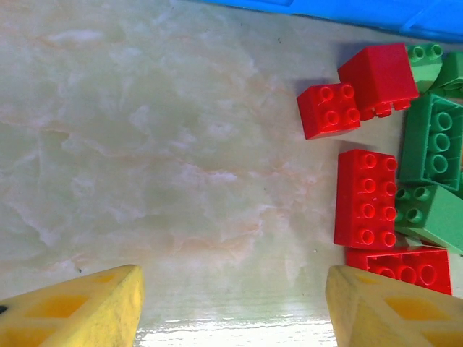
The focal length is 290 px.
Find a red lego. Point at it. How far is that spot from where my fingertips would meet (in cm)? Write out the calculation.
Where the fingertips would meet: pixel (234, 262), depth ≈ 9.5 cm
Red lego: pixel (328, 111), depth ≈ 17.9 cm
Forward = object depth − fingertip depth = 17.9 − 9.5 = 8.4 cm
Right of the fingertips ≈ 6.0 cm
Down from the fingertips ≈ -6.9 cm
Total distance = √(forward² + right² + down²) = √(8.4² + 6.0² + (-6.9)²) = 12.4 cm
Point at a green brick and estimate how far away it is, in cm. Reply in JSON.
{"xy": [431, 148], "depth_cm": 19.8}
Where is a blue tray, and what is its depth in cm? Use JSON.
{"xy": [432, 19], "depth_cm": 19.0}
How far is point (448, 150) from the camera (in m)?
0.202
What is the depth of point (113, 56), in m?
0.175
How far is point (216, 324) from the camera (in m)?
0.170
